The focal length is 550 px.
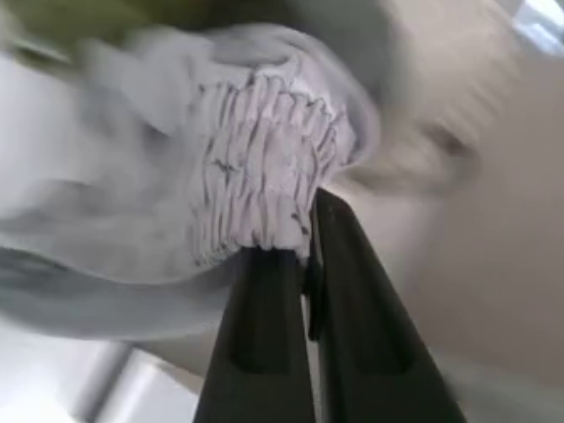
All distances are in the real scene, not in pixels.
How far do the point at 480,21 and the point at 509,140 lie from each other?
1.967ft

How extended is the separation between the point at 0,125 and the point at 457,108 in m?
0.637

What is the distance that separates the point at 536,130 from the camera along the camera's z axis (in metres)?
1.244

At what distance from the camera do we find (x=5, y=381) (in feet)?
2.590

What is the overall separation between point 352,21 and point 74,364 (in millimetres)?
699

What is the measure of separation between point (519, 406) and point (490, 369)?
0.084 metres

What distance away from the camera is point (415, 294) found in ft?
4.123

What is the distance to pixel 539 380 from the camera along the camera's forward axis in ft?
3.304

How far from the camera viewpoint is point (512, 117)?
4.231 feet

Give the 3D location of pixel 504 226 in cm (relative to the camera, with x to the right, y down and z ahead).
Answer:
(47.5, 3.1, 118.9)

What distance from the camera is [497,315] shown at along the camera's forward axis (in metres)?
1.111

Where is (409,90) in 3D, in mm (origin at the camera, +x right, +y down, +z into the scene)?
(188, -181, 816)

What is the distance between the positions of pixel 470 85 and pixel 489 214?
560mm

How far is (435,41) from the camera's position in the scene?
0.791 metres

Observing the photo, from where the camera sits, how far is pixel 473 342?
1122 millimetres

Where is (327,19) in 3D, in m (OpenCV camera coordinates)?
(0.070, -0.304, 0.862)

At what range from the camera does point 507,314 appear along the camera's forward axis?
1098 mm

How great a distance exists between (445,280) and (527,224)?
0.679 feet
